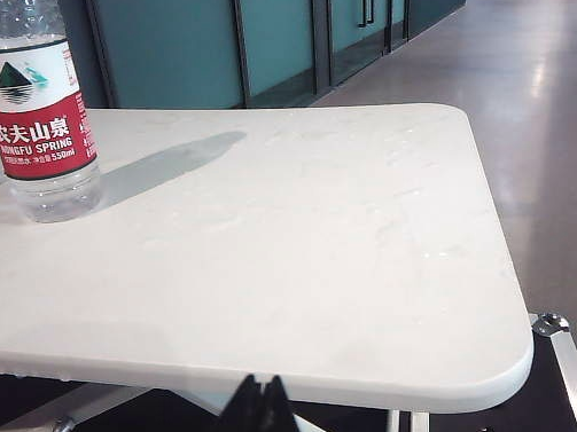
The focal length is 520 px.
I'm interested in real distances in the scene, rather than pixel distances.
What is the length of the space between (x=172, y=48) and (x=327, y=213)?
2.516m

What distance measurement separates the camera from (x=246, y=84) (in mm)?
3345

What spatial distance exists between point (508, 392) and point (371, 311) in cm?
8.0

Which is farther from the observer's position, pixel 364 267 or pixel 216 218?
pixel 216 218

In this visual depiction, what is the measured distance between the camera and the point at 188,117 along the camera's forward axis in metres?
0.659

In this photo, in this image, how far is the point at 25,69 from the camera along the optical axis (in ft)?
1.169

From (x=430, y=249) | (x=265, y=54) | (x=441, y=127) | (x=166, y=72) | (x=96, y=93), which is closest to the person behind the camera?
(x=430, y=249)

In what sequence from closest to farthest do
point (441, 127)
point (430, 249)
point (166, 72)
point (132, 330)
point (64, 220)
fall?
point (132, 330), point (430, 249), point (64, 220), point (441, 127), point (166, 72)

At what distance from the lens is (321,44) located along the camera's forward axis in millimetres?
4096

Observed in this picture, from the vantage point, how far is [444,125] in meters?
0.578

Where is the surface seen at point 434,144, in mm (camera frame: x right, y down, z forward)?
(150, -73, 527)

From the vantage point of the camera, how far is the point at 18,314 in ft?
1.024

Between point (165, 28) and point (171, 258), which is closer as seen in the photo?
point (171, 258)

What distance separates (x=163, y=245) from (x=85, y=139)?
0.355 ft

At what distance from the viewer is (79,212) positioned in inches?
16.52

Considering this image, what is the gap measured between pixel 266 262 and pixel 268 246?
20mm

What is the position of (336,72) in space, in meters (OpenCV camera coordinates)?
(0.408, -1.216, 4.360)

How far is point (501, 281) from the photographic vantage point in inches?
12.08

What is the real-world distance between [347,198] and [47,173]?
0.225 metres

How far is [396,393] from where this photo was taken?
240mm

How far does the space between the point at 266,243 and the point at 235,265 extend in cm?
3.2

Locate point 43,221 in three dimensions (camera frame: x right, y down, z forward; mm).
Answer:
(-189, 4, 416)

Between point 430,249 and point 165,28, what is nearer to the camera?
point 430,249
